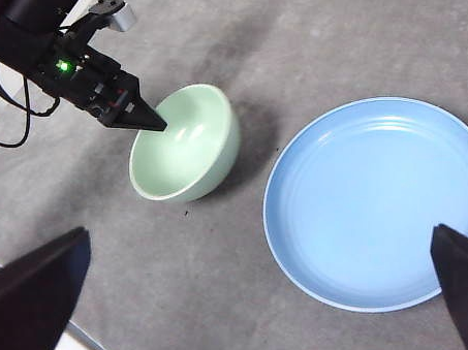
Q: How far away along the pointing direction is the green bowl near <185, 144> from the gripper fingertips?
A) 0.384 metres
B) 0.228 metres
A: A)
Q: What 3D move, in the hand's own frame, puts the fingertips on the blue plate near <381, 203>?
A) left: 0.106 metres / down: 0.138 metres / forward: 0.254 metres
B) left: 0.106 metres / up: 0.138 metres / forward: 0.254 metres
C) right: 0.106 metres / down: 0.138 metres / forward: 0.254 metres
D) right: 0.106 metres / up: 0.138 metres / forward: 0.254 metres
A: C)
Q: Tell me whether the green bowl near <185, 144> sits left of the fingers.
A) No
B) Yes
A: B)
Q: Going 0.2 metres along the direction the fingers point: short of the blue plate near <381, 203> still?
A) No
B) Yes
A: B)
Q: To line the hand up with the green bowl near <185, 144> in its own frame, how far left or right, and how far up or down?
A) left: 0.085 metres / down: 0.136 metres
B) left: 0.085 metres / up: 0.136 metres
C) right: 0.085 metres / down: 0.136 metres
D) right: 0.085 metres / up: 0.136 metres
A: A)
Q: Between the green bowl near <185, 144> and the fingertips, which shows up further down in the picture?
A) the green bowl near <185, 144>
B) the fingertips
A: B)
